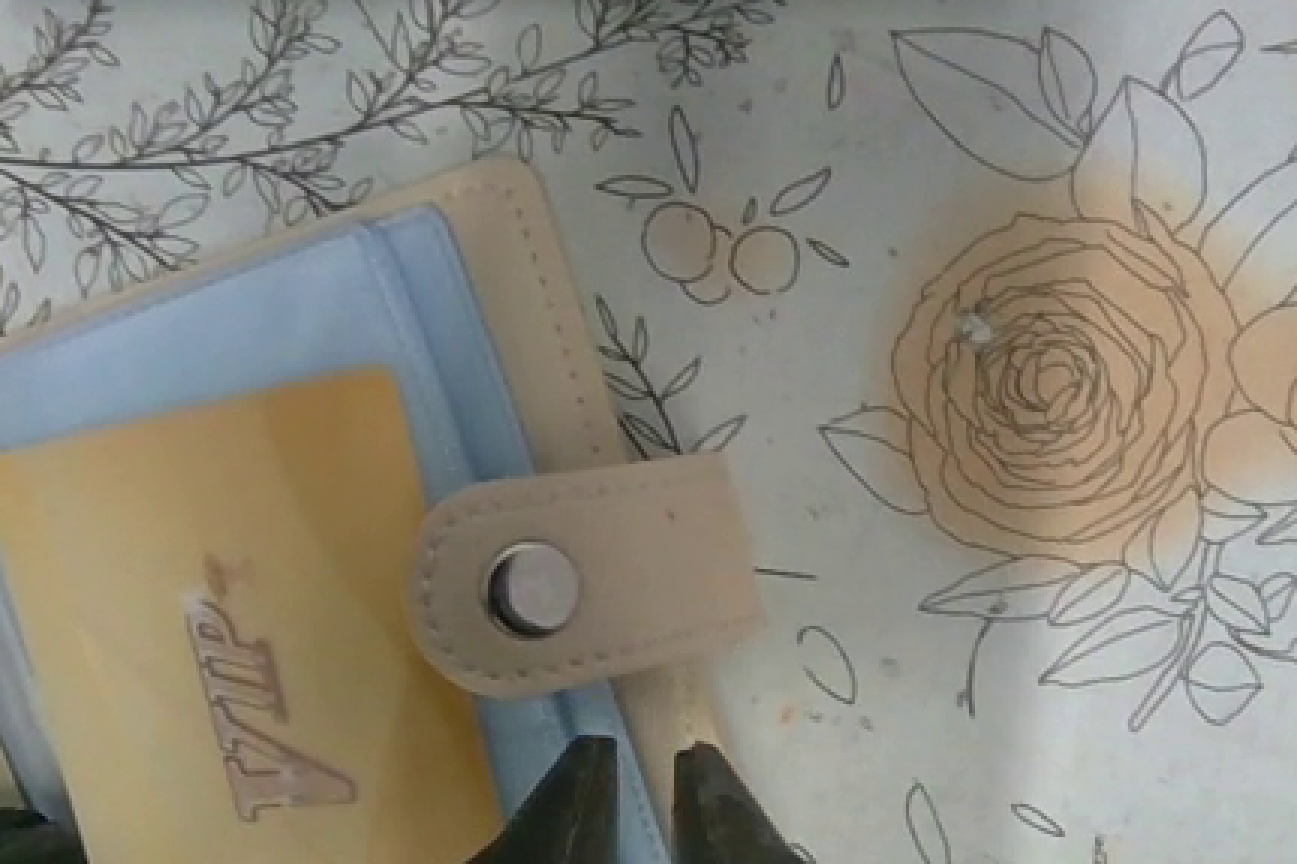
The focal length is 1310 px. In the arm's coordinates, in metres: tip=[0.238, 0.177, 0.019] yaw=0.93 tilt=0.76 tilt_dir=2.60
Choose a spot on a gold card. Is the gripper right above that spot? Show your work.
Gold card: pixel (260, 733)
Where the gripper would land: (656, 744)
Offset right in the image ≈ -0.047 m
Offset up in the image ≈ 0.003 m
Image right, in the arm's axes = (cos(yaw), sin(yaw)) = (cos(0.93), sin(0.93)) = (0.598, 0.802)
Image up, in the arm's axes = (-sin(yaw), cos(yaw)) = (-0.802, 0.598)
Move = offset right × image right + offset up × image up = -0.047 × (0.598, 0.802) + 0.003 × (-0.802, 0.598) = (-0.031, -0.036) m
Target = tip + move = (0.238, 0.177) + (-0.031, -0.036) = (0.207, 0.141) m
Distance to move = √((-0.031)² + (-0.036)²) = 0.048 m
Lined up (within 0.02 m)? 0.048 ≥ 0.02, so no
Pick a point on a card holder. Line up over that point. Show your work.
Card holder: pixel (419, 290)
Where the gripper would land: (656, 744)
Offset right in the image ≈ -0.028 m
Offset up in the image ≈ 0.055 m
Image right, in the arm's axes = (cos(yaw), sin(yaw)) = (cos(0.93), sin(0.93)) = (0.598, 0.802)
Image up, in the arm's axes = (-sin(yaw), cos(yaw)) = (-0.802, 0.598)
Move = offset right × image right + offset up × image up = -0.028 × (0.598, 0.802) + 0.055 × (-0.802, 0.598) = (-0.061, 0.010) m
Target = tip + move = (0.238, 0.177) + (-0.061, 0.010) = (0.177, 0.187) m
Distance to move = √((-0.061)² + 0.010²) = 0.062 m
Lined up already (within 0.02 m)? 0.062 ≥ 0.02, so no
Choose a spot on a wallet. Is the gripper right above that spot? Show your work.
Wallet: pixel (76, 582)
Where the gripper would land: (656, 744)
Offset right in the image ≈ -0.069 m
Offset up in the image ≈ 0.021 m
Image right, in the arm's axes = (cos(yaw), sin(yaw)) = (cos(0.93), sin(0.93)) = (0.598, 0.802)
Image up, in the arm's axes = (-sin(yaw), cos(yaw)) = (-0.802, 0.598)
Move = offset right × image right + offset up × image up = -0.069 × (0.598, 0.802) + 0.021 × (-0.802, 0.598) = (-0.058, -0.043) m
Target = tip + move = (0.238, 0.177) + (-0.058, -0.043) = (0.180, 0.134) m
Distance to move = √((-0.058)² + (-0.043)²) = 0.072 m
Lined up (within 0.02 m)? 0.072 ≥ 0.02, so no
